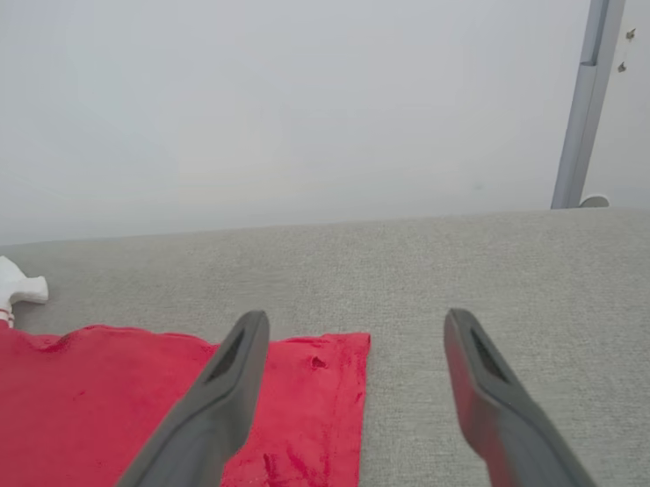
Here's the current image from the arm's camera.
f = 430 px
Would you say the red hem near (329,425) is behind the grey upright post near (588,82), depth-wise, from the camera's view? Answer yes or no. No.
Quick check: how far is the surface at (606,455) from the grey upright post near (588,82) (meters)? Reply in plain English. A string stretched from the surface at (606,455) to the grey upright post near (588,82) would measure 0.489 meters.
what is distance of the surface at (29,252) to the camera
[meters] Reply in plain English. In camera coordinates, the surface at (29,252) has a depth of 0.475 meters.
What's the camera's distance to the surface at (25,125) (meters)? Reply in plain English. The surface at (25,125) has a depth from the camera of 0.560 meters.
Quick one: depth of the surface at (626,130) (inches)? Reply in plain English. The estimated depth of the surface at (626,130) from the camera is 22.8 inches.
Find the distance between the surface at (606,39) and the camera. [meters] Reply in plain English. In this image, the depth of the surface at (606,39) is roughly 0.504 meters.
